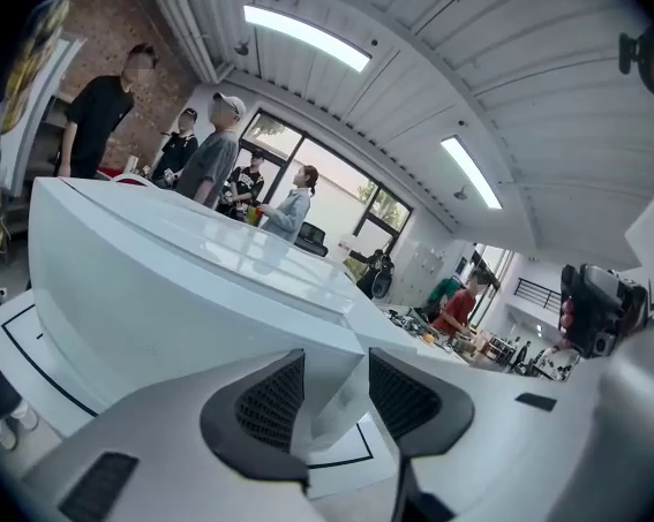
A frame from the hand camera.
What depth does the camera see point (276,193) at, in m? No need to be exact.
about 2.9 m
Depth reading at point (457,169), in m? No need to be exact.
about 2.0 m
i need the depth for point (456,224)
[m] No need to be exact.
about 3.6 m
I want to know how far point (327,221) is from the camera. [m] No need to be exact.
about 3.3 m
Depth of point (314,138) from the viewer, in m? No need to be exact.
about 2.8 m
